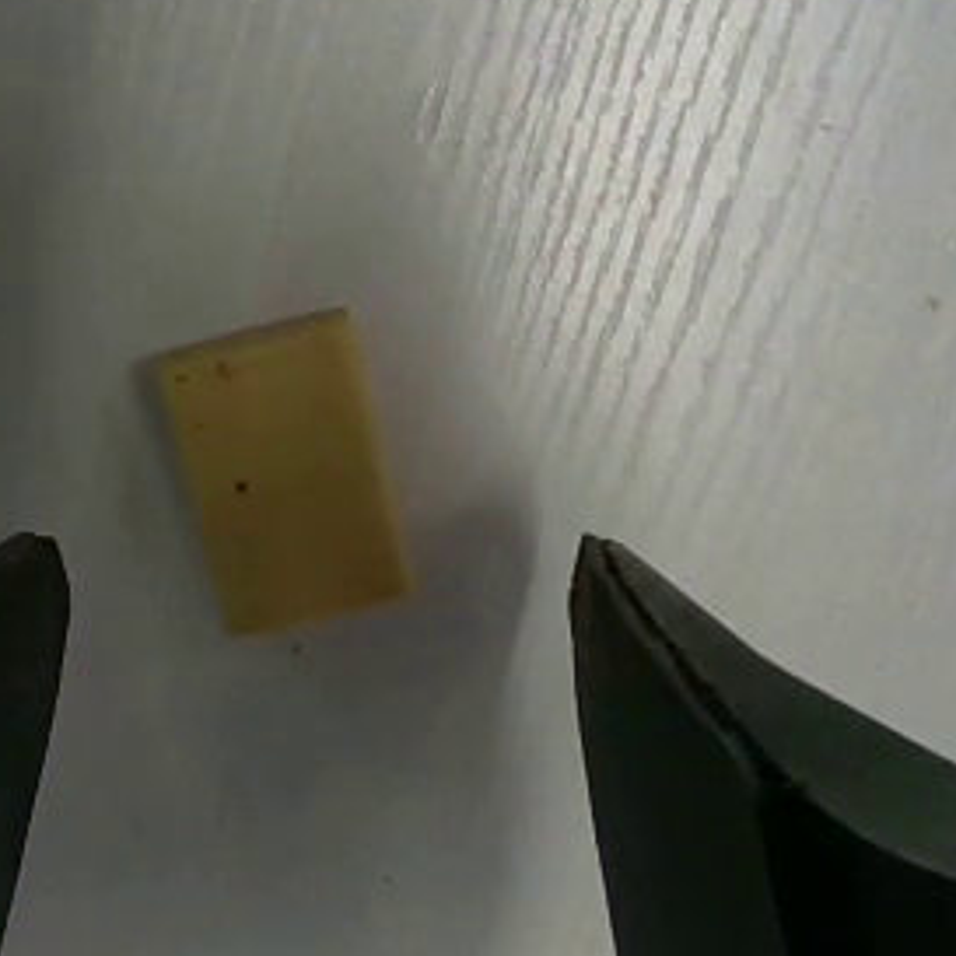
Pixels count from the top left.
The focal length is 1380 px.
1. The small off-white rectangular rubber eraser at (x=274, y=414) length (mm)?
My estimate is 33 mm.
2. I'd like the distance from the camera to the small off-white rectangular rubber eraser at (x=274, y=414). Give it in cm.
That's 14.8 cm.
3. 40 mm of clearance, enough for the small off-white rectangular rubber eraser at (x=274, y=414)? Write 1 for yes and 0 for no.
1
